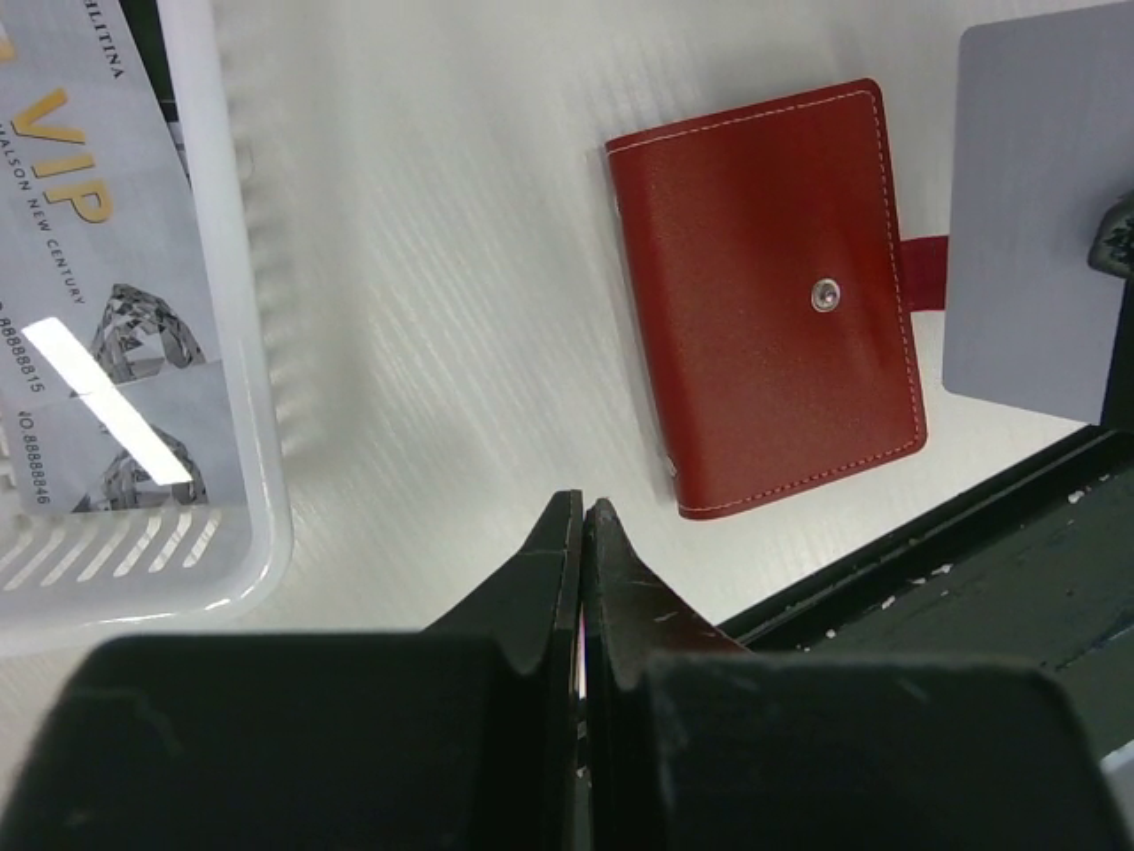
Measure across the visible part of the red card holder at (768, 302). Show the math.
Physical size ≈ 10.4 cm
Edges: (749, 105), (837, 480)
Apparent size = √((837 - 749)² + (480 - 105)²) = 385 px
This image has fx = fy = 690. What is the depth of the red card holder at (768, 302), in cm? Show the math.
Distance = focal length · physical size / apparent size = 690 · 10.4 / 385 = 18.6 cm
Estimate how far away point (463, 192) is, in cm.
17.4
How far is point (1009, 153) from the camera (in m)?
0.14
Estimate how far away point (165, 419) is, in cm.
16.9
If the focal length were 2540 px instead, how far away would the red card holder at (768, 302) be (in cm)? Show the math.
Distance = focal length · physical size / apparent size = 2540 · 10.4 / 385 = 68.6 cm
